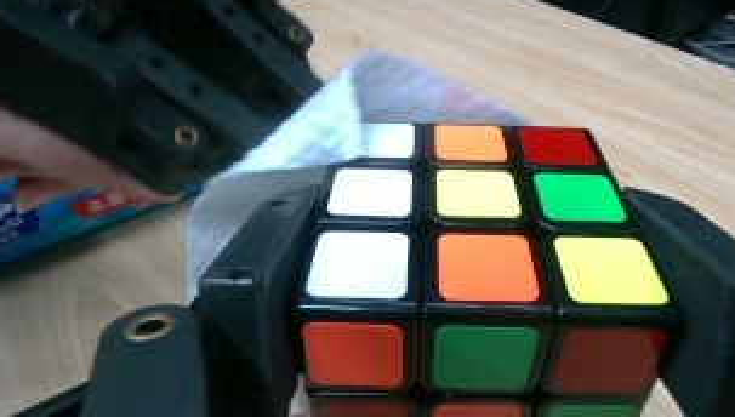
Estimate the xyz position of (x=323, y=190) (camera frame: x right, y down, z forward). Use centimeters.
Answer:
(-0.7, -0.3, 9.2)

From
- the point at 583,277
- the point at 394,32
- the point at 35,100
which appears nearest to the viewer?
the point at 583,277

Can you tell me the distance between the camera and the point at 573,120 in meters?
0.365

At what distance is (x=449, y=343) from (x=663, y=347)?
1.18 inches

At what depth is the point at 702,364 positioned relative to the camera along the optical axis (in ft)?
0.213

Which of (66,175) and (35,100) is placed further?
(66,175)

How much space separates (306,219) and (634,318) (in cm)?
4.9

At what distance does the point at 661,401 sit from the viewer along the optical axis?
0.674 ft

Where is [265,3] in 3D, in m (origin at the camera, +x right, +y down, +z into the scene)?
(-0.028, -0.057, 0.148)

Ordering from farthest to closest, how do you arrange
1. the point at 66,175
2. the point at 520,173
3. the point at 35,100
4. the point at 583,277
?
the point at 66,175 > the point at 35,100 > the point at 520,173 > the point at 583,277

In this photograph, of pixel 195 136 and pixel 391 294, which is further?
pixel 195 136

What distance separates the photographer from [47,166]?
14.0 centimetres

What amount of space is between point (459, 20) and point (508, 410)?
1.588ft

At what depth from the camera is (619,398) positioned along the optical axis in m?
0.078

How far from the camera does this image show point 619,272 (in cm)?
7.3

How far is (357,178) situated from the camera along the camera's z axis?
0.310 ft

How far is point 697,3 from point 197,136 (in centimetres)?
187.0

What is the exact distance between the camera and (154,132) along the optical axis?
0.117 meters

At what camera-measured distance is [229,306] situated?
0.062m

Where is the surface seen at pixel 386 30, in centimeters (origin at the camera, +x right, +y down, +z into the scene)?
(1.9, -16.8, 49.6)

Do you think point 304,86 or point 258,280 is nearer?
point 258,280

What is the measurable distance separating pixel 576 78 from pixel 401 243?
15.06 inches

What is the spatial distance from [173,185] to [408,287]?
0.078 metres
